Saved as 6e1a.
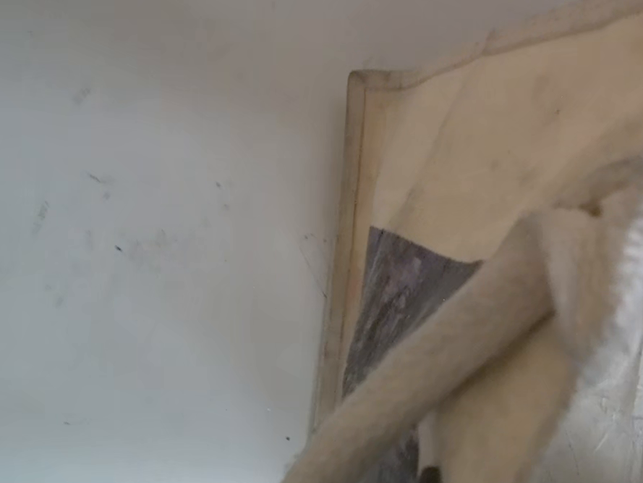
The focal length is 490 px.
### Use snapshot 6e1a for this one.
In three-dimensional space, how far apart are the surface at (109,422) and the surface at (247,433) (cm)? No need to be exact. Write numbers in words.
Seven centimetres.

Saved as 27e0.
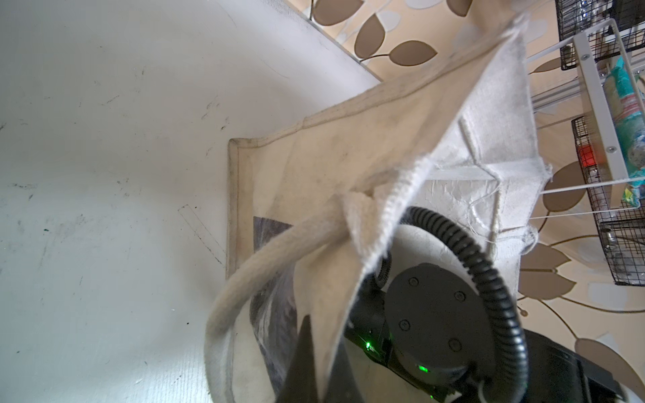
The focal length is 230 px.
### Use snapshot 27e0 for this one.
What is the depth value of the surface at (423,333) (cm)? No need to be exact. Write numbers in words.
Thirteen centimetres.

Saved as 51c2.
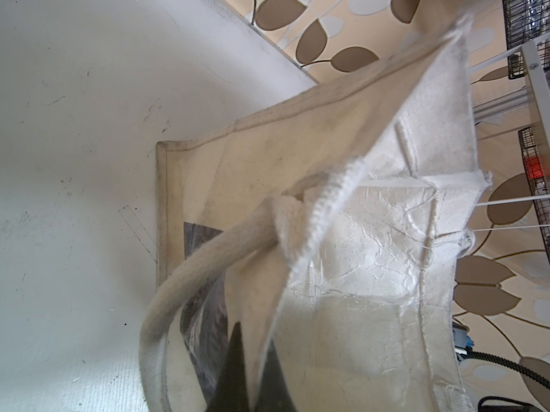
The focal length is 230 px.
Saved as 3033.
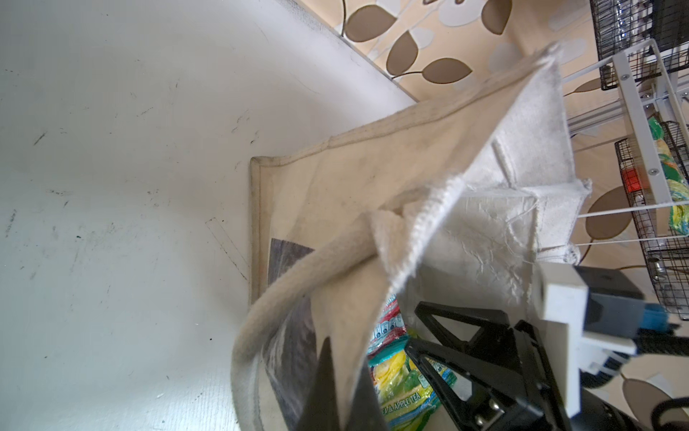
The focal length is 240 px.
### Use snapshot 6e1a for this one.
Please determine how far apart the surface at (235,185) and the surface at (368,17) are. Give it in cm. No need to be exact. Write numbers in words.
Fifteen centimetres.

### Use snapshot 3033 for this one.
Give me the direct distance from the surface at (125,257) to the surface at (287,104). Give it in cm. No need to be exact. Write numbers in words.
Twenty-seven centimetres.

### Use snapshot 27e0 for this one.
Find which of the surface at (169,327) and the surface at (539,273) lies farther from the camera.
The surface at (539,273).

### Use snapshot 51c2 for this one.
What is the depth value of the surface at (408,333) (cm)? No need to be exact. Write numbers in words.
Twenty-nine centimetres.

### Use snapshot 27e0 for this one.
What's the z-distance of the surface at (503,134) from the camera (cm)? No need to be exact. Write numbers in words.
Thirteen centimetres.

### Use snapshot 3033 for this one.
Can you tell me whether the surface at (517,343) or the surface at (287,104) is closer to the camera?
The surface at (517,343).

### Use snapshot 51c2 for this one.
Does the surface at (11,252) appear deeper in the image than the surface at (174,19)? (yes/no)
No.

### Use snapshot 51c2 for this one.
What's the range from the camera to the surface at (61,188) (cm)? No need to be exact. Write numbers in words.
Twenty-one centimetres.

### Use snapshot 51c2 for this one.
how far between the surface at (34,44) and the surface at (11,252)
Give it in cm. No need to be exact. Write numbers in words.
Twenty centimetres.

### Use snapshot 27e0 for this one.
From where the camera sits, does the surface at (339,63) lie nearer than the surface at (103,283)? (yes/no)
No.

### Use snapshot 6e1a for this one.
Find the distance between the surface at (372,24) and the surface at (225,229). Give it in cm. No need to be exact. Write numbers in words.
Eighteen centimetres.

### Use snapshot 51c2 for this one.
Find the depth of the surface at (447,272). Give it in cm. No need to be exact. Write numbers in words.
Twenty-seven centimetres.

